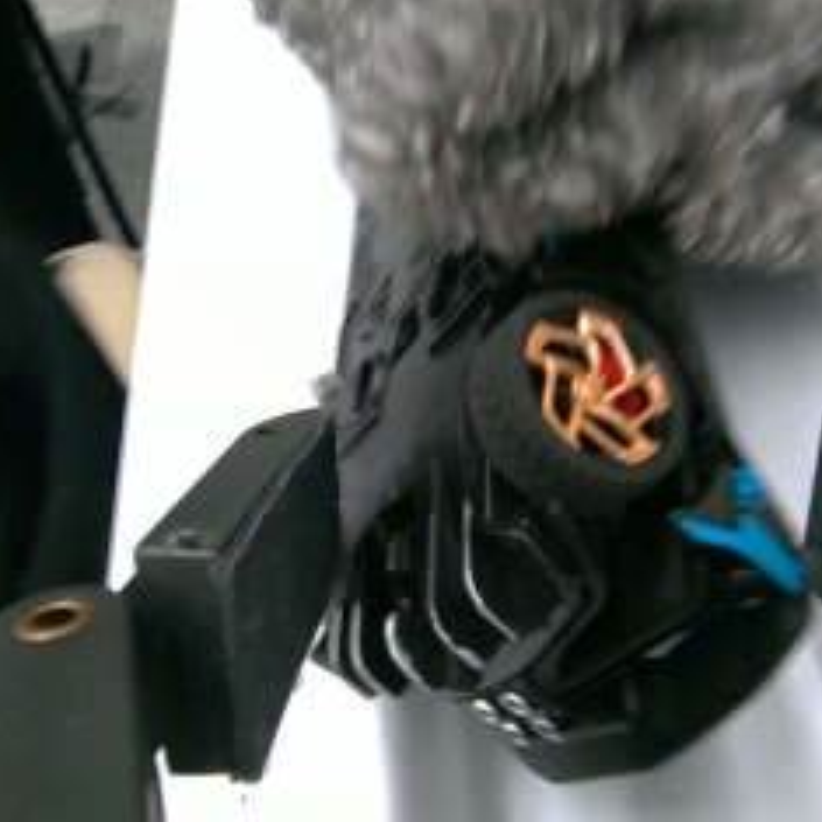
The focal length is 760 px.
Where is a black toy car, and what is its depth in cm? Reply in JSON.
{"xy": [568, 592], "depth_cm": 7.2}
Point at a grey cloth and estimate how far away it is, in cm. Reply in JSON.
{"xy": [694, 92], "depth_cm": 9.5}
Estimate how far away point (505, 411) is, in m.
0.074
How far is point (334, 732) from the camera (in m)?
0.122
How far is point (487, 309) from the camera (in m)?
0.090
